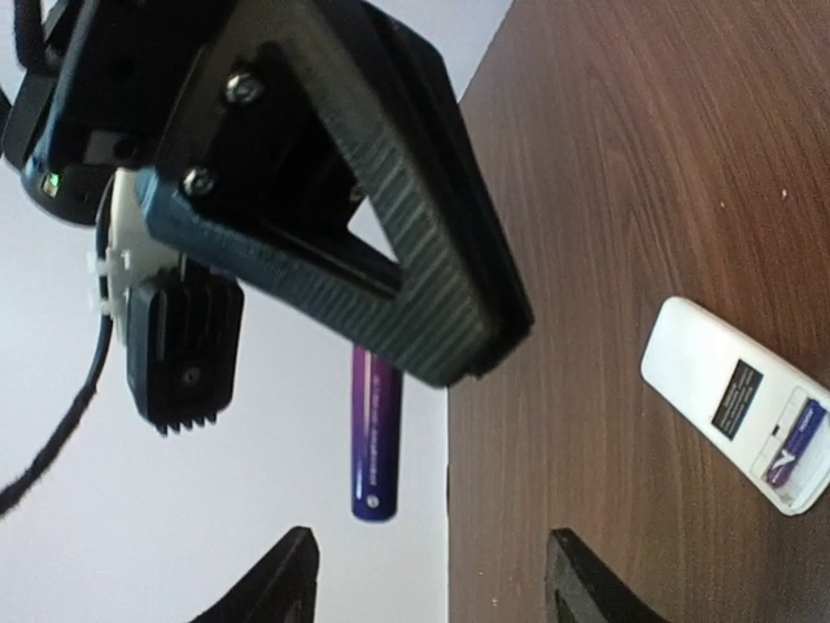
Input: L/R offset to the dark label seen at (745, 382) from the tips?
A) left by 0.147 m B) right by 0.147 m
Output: B
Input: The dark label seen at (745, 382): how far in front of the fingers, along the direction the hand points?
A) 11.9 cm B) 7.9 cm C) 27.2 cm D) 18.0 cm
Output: B
